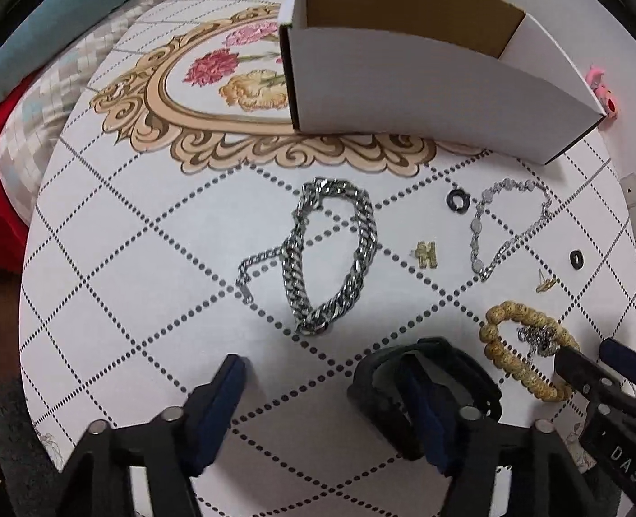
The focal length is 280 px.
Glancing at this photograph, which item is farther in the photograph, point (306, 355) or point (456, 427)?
point (306, 355)

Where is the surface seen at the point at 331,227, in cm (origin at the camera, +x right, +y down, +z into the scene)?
(0.6, -1.4, 12.9)

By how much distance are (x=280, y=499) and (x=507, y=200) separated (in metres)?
0.21

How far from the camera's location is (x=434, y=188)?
13.3cm

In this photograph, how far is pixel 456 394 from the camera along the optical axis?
0.362ft

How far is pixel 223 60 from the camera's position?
0.16m

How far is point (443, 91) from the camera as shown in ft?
0.34

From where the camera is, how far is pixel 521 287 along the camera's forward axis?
12.1 centimetres

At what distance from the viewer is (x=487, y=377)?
0.330 ft

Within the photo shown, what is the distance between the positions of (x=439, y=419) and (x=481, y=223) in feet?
0.34

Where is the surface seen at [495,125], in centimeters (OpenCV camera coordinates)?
(9.8, -7.7, 11.8)

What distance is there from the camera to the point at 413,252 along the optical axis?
12.6 centimetres

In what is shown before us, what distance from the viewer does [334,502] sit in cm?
9.9

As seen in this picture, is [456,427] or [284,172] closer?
[456,427]

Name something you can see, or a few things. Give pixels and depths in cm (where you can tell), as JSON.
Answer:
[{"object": "thin silver bracelet", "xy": [507, 226]}, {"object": "white tablecloth", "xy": [137, 258], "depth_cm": 12.7}, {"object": "black band", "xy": [464, 363]}, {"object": "blue quilt", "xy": [11, 59]}, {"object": "open cardboard box", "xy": [407, 86], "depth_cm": 10.5}, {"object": "thick silver chain bracelet", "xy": [331, 253]}]

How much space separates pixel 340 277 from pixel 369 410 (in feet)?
0.19

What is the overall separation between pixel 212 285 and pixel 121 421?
101 millimetres

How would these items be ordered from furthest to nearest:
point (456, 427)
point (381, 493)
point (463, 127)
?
point (463, 127)
point (381, 493)
point (456, 427)
